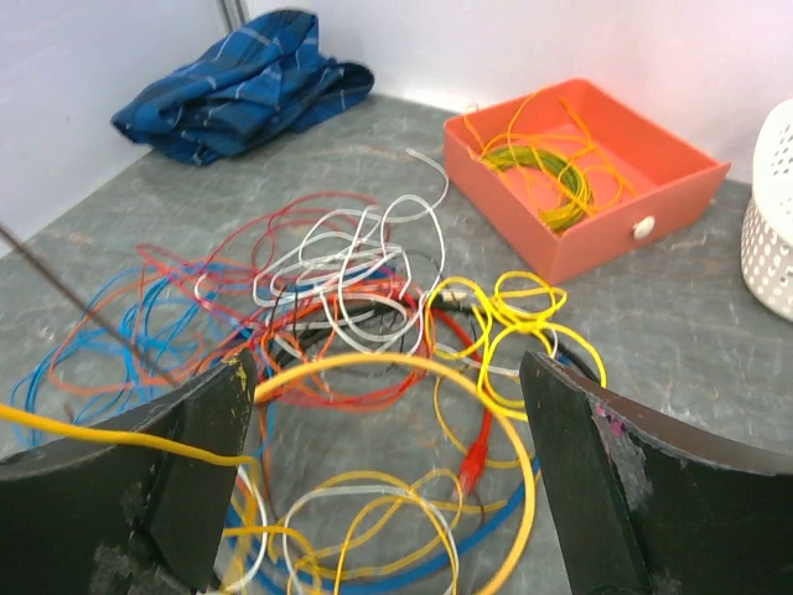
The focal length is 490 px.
In a straight line, how far is the white basket seen at <766, 236> from the fingertips?
14.4 in
the orange tray seen at <632, 222> less than 8.7 in from the end effector fingertips
Return a boolean.
false
